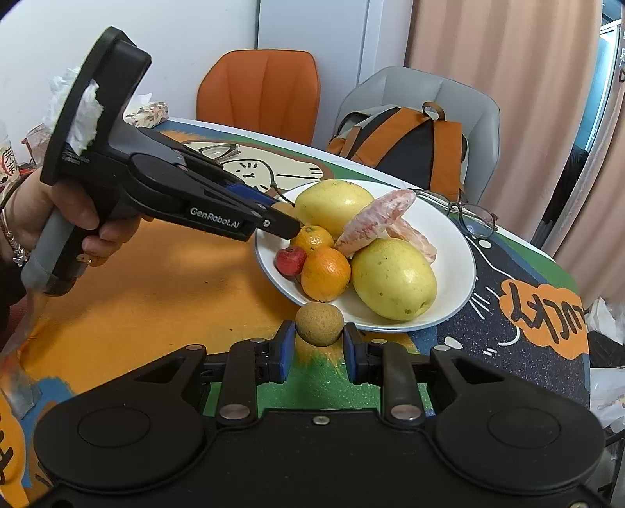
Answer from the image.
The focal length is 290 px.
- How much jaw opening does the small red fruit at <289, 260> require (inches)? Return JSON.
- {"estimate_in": 1}
